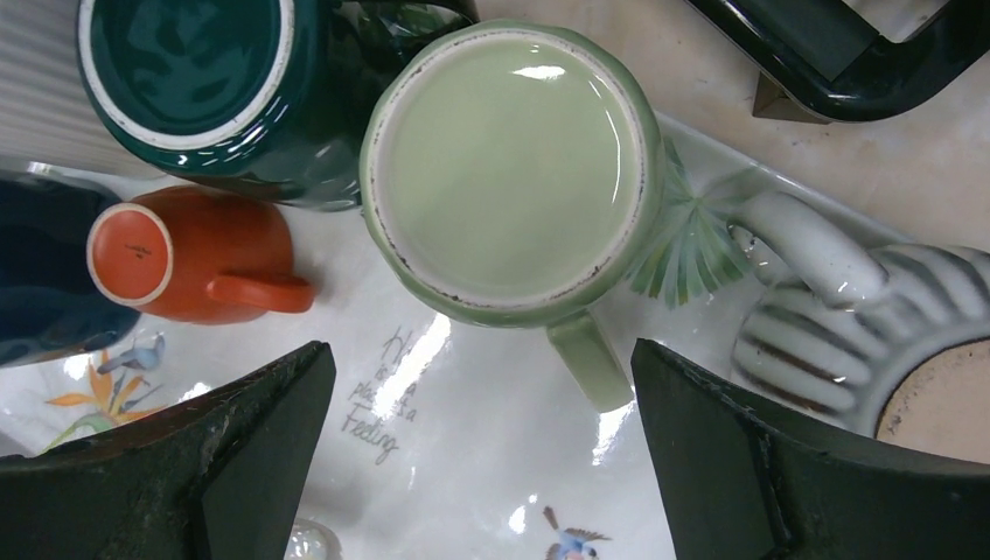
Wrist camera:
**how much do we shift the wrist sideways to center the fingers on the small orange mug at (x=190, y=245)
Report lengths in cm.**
left 11 centimetres

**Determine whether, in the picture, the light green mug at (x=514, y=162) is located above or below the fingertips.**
above

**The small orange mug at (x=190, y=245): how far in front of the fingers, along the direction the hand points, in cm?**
5 centimetres

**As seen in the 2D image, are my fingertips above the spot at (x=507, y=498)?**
yes

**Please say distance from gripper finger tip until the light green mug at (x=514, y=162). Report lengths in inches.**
2 inches

